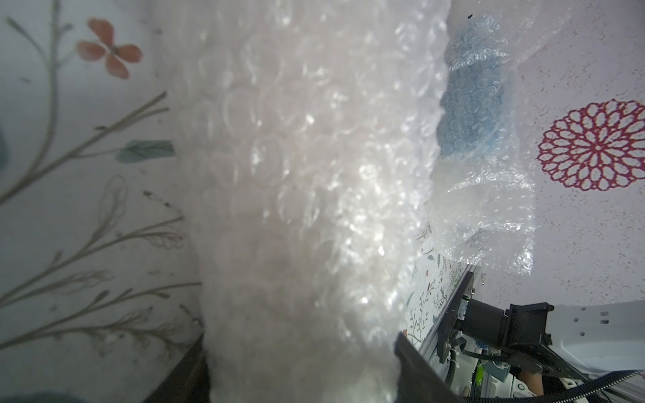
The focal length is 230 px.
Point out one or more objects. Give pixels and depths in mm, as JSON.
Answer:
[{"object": "light blue vase", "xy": [471, 104], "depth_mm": 212}]

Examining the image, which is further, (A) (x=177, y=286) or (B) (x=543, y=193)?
(B) (x=543, y=193)

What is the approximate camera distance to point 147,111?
0.234 ft

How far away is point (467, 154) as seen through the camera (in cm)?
21.3

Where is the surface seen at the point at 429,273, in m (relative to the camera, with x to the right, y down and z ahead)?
(0.161, 0.092, 0.298)

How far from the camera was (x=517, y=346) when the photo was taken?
34.8 centimetres

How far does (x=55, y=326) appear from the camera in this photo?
0.202 ft

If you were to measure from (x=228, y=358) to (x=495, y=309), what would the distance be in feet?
1.672

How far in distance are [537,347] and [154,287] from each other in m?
0.490

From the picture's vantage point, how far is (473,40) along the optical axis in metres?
0.208

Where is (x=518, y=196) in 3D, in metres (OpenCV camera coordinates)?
(0.185, -0.002, 0.197)

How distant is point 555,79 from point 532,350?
51.7 centimetres

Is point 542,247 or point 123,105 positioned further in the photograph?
point 542,247

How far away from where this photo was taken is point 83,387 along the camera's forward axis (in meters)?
0.067

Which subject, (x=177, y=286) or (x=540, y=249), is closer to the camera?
(x=177, y=286)

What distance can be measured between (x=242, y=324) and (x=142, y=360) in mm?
47

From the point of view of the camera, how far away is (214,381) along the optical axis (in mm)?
62

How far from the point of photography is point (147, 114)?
0.234ft
